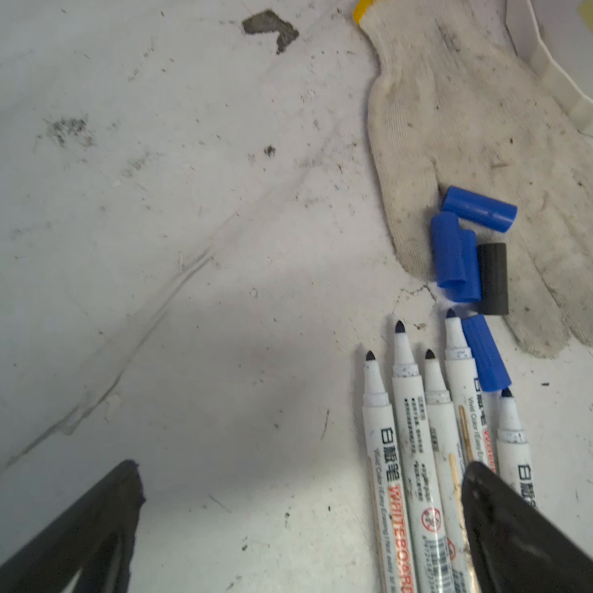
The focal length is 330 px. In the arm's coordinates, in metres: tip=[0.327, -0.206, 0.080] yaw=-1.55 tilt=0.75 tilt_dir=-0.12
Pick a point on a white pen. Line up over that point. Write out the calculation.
White pen: pixel (424, 501)
Going straight down, the gripper lands at: (285, 450)
Offset right in the picture ≈ 0.060 m
Offset up in the picture ≈ -0.020 m
Picture right, in the arm's axes = (cos(yaw), sin(yaw)) = (cos(-1.55), sin(-1.55)) = (0.021, -1.000)
Picture up, in the arm's axes = (-sin(yaw), cos(yaw)) = (1.000, 0.021)
Move = offset right × picture right + offset up × picture up = 0.060 × (0.021, -1.000) + (-0.020) × (1.000, 0.021) = (-0.019, -0.060) m
Target = tip + move = (0.327, -0.206) + (-0.019, -0.060) = (0.308, -0.266) m
Length of the move = √((-0.019)² + (-0.060)²) = 0.063 m
Lined up already (within 0.02 m)? 0.063 ≥ 0.02, so no
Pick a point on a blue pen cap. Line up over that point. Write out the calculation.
Blue pen cap: pixel (489, 213)
Going straight down, the gripper lands at: (285, 450)
Offset right in the picture ≈ 0.101 m
Offset up in the picture ≈ 0.104 m
Picture right, in the arm's axes = (cos(yaw), sin(yaw)) = (cos(-1.55), sin(-1.55)) = (0.021, -1.000)
Picture up, in the arm's axes = (-sin(yaw), cos(yaw)) = (1.000, 0.021)
Move = offset right × picture right + offset up × picture up = 0.101 × (0.021, -1.000) + 0.104 × (1.000, 0.021) = (0.106, -0.099) m
Target = tip + move = (0.327, -0.206) + (0.106, -0.099) = (0.433, -0.305) m
Length of the move = √(0.106² + (-0.099)²) = 0.145 m
Lined up already (within 0.02 m)? 0.145 ≥ 0.02, so no
